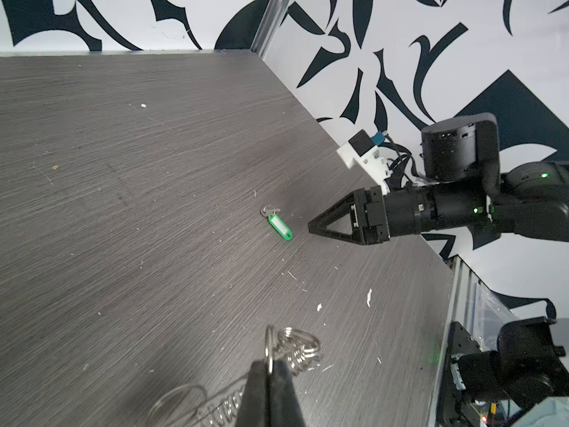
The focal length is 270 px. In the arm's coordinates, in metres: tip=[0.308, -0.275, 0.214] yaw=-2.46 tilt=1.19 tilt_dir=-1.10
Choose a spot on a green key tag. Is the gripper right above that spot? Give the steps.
Green key tag: at (269, 211)
Where the gripper would land: (163, 421)
Error right in the image: about 0.105 m
Error up in the image: about 0.264 m
Image right, in the arm's axes = (cos(yaw), sin(yaw)) = (cos(-2.46), sin(-2.46)) = (-0.777, -0.630)
Image up, in the arm's axes = (-sin(yaw), cos(yaw)) = (0.630, -0.777)
Move = error right * image right + error up * image up = 0.105 * (-0.777, -0.630) + 0.264 * (0.630, -0.777) = (0.085, -0.271) m
New position = tip + move = (0.308, -0.275) + (0.085, -0.271) = (0.393, -0.546) m
Length of the move = sqrt(0.085^2 + (-0.271)^2) = 0.284 m
Lined up (within 0.02 m)? 0.284 >= 0.02, so no
